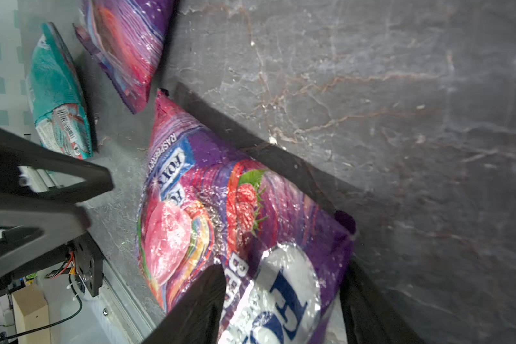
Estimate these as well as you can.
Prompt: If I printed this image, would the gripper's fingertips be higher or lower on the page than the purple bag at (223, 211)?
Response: lower

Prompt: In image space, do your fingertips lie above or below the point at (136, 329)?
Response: above

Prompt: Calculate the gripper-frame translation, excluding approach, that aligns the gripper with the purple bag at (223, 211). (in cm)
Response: left 2.9 / up 2.0

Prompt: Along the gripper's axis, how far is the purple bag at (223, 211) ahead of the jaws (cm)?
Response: 2.1

